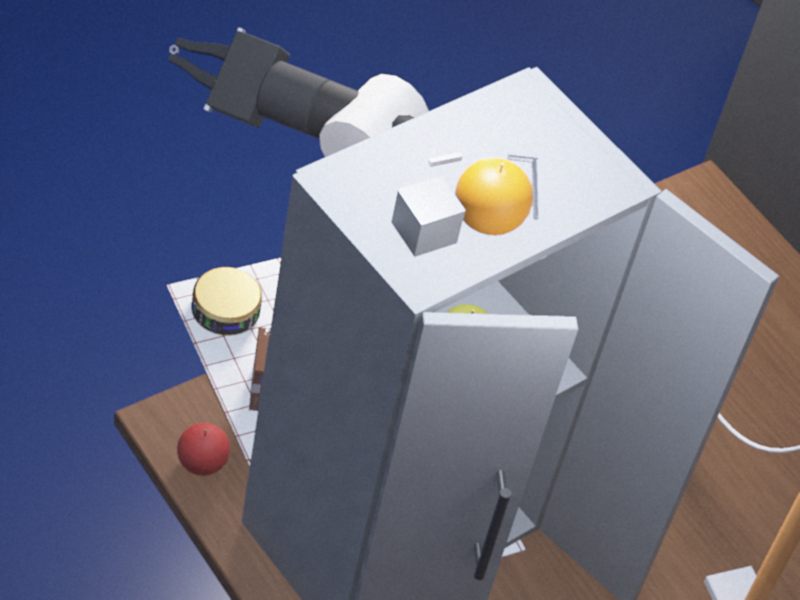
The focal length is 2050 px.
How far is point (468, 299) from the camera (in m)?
2.174
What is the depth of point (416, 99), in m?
2.323
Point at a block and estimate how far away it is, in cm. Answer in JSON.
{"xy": [427, 216], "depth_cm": 179.7}
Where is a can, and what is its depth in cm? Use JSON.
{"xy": [226, 301], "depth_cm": 246.0}
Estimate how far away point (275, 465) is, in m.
2.164
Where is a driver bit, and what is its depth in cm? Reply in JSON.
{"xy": [445, 159], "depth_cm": 189.7}
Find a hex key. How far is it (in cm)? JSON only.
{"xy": [534, 179], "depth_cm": 190.0}
